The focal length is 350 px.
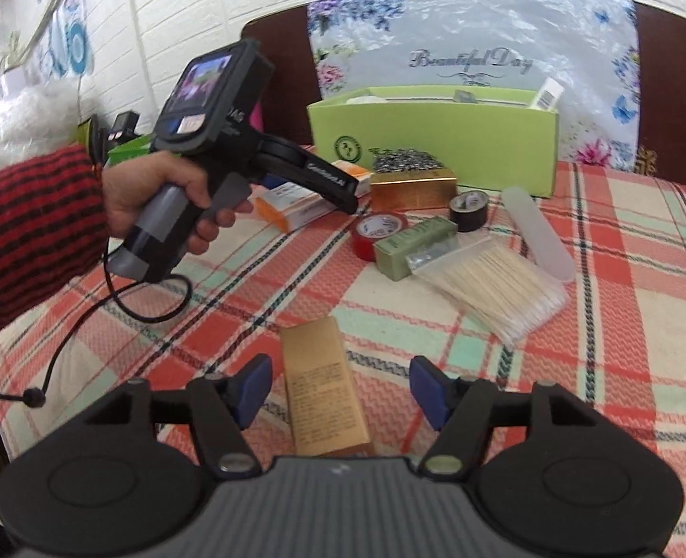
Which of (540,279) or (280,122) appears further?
(280,122)

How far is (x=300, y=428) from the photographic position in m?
0.133

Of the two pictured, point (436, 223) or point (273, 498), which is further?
point (436, 223)

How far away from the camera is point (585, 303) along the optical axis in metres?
0.192

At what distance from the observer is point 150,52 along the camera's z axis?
66.4 centimetres

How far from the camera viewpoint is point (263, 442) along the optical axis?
15.5 cm

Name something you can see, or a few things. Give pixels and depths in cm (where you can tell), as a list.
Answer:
- olive box (417, 247): 24.1 cm
- tan carton (324, 391)

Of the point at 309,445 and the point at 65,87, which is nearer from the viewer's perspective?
the point at 309,445

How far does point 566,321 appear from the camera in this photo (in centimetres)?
18.4

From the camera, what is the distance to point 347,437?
12.6 cm

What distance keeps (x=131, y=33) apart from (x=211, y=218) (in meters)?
0.868

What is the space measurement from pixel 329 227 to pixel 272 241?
0.054 m

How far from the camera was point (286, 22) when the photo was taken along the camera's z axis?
47.4 cm

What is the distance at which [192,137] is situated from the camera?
0.198 m

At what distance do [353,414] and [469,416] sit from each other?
0.231 ft

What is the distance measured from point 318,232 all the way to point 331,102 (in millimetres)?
206

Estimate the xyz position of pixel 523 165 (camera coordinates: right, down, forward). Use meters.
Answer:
(0.174, -0.109, 0.295)

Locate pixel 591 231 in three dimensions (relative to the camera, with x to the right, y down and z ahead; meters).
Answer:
(0.218, -0.041, 0.251)
